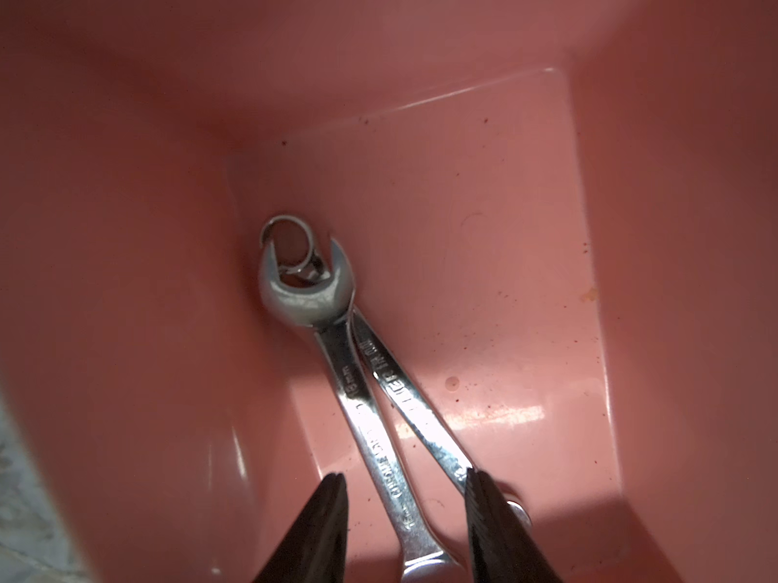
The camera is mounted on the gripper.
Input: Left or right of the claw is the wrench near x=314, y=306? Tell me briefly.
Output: The wrench near x=314, y=306 is positioned to the gripper's left.
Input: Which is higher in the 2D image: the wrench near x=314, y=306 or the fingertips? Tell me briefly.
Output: In the 2D image, the wrench near x=314, y=306 appears higher than the fingertips.
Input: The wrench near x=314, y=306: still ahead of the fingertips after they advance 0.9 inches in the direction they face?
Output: Yes.
